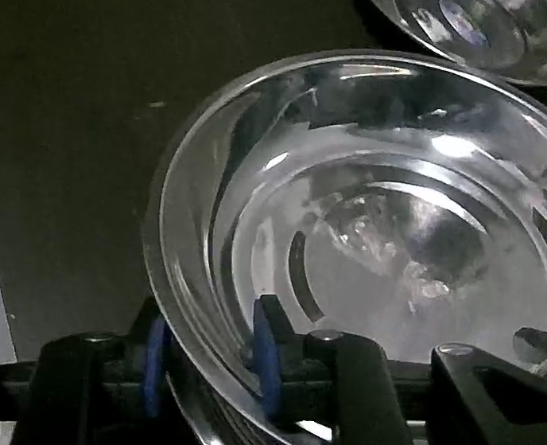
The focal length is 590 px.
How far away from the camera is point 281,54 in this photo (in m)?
0.306

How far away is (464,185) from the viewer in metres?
0.216

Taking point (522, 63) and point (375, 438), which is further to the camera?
point (522, 63)

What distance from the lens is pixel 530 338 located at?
18.7 cm

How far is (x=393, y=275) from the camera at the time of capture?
202 mm

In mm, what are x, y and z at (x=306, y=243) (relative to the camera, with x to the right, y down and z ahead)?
(11, 7, 199)

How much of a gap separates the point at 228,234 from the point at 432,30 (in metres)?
0.223

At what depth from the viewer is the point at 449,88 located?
21.5cm

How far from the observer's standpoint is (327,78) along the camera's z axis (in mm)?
209

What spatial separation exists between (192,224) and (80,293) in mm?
71

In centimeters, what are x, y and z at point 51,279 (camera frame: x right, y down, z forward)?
(-8.4, 2.3, 21.7)

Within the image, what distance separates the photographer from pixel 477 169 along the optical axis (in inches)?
8.53

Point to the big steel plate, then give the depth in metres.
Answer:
(397,225), 0.210 metres

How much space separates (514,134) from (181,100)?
153 mm

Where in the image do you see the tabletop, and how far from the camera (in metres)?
[87, 1], 0.305 metres

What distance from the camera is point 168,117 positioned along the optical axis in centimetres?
27.0

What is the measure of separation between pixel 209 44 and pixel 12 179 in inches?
4.97

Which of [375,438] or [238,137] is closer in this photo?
[375,438]

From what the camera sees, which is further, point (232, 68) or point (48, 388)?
point (232, 68)
